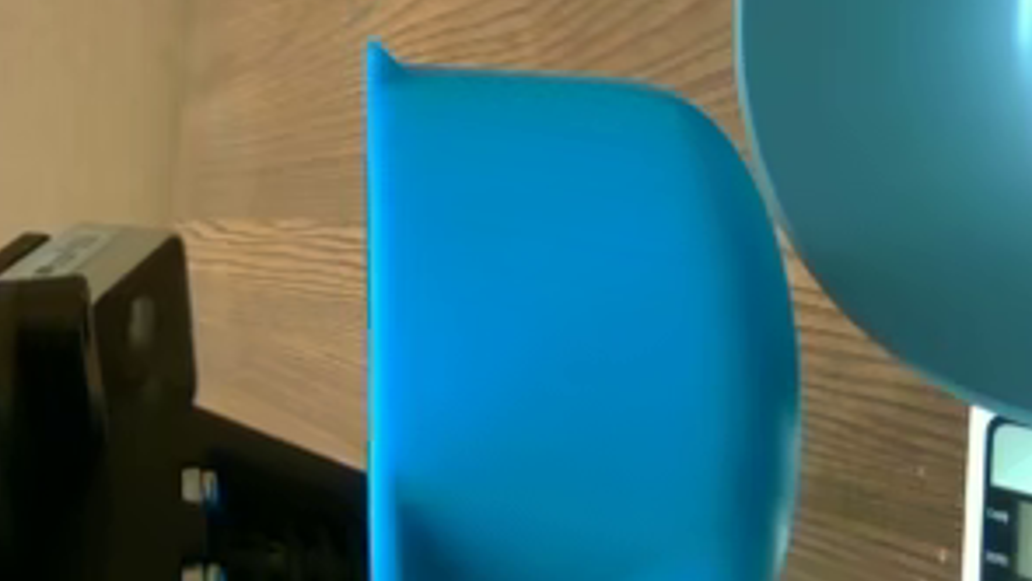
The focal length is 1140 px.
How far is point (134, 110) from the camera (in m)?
0.858
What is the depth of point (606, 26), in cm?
43.9
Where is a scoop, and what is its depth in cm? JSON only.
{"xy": [575, 411], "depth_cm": 10.6}
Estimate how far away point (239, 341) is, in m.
0.728
